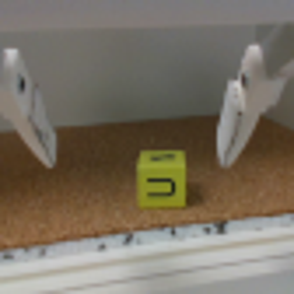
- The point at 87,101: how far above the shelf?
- 3.0 centimetres.
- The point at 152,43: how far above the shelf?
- 10.7 centimetres.
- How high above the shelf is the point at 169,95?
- 2.9 centimetres.
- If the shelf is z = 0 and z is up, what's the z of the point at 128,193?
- 0.0 centimetres.
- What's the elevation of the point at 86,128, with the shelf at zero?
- 0.0 centimetres.
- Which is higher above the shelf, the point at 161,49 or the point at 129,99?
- The point at 161,49.
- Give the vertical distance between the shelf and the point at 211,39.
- 10.7 centimetres.
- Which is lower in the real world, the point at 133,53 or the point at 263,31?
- The point at 133,53.
